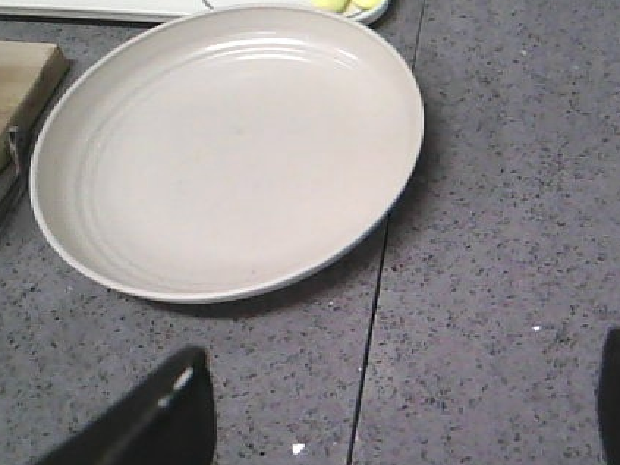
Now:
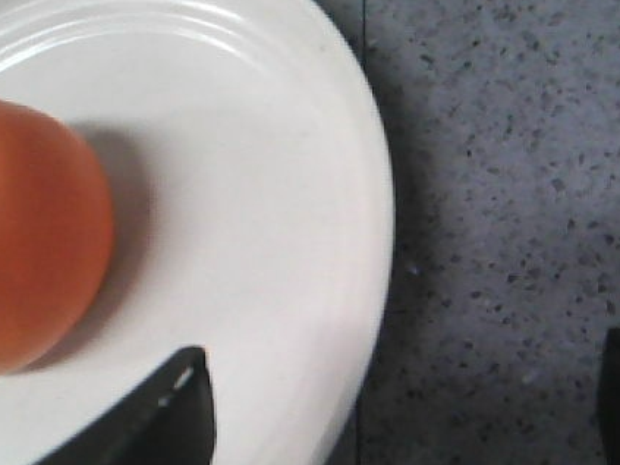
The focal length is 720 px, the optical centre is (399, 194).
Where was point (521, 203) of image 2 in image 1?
[480, 158]
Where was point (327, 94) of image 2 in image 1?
[394, 93]
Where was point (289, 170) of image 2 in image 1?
[367, 128]
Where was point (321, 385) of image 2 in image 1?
[377, 205]
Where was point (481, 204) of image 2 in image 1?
[461, 157]
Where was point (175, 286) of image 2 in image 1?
[300, 171]
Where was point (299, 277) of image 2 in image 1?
[367, 172]
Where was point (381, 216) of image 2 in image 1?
[417, 137]
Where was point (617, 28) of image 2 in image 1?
[538, 94]
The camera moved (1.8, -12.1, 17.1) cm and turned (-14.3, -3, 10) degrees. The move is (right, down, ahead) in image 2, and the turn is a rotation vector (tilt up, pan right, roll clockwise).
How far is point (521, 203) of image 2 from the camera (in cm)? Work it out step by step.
Same point in image 1: (480, 158)
Lens distortion: small
With the camera's turn undone = (480, 158) rotated by (14.3, 3, -10) degrees = (499, -46)
Parallax in y = -46 - 203 = -249 px
Pixels from centre = -46 - 194 = -240 px
Depth = (focal length · move down - pixels from centre · move ahead) / parallax = (720 · (-12.1) - (-240) · 17.1) / (-249) = (-8712 - (-4104)) / (-249) = -4608 / (-249) = 18.5 cm
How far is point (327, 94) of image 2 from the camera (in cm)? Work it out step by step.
Same point in image 1: (394, 93)
Lens distortion: small
With the camera's turn undone = (394, 93) rotated by (14.3, 3, -10) degrees = (398, -101)
Parallax in y = -101 - 94 = -195 px
Pixels from centre = -101 - 194 = -295 px
Depth = (focal length · move down - pixels from centre · move ahead) / parallax = (720 · (-12.1) - (-295) · 17.1) / (-195) = (-8712 - (-5044.5)) / (-195) = -3667.5 / (-195) = 18.8 cm
